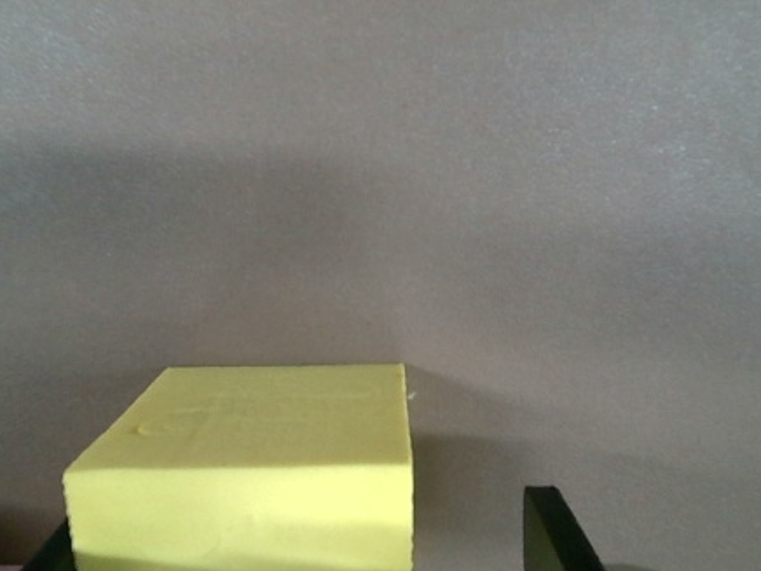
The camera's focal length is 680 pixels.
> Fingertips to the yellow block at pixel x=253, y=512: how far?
Approx. 0.054 meters
